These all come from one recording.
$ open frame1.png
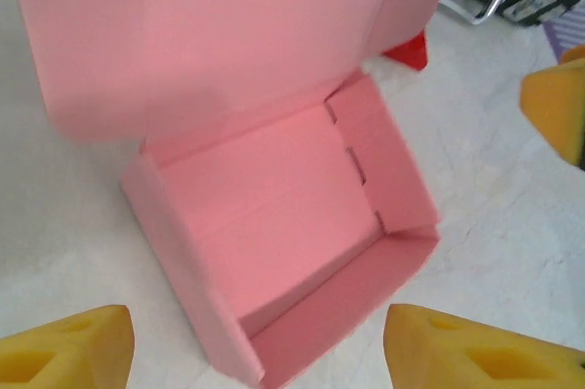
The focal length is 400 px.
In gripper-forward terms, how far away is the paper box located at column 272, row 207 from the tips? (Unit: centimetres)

13.1

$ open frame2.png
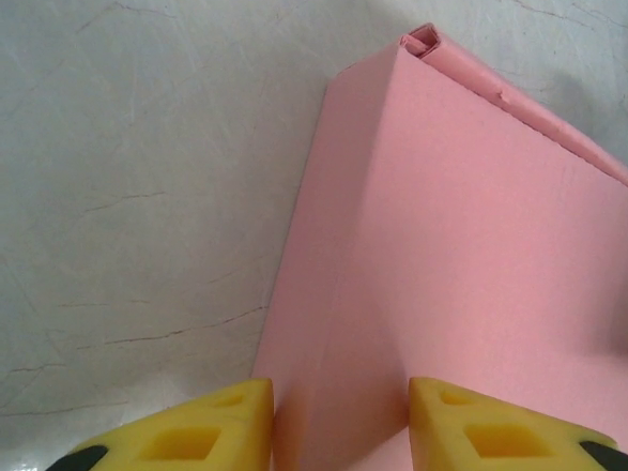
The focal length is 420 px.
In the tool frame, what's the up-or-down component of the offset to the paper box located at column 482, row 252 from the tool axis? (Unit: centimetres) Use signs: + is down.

-2.6

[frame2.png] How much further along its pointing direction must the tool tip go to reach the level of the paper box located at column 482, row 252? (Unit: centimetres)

2.2

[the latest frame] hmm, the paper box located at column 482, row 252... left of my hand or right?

right

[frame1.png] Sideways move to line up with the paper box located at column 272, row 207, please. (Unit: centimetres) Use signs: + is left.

-1.0

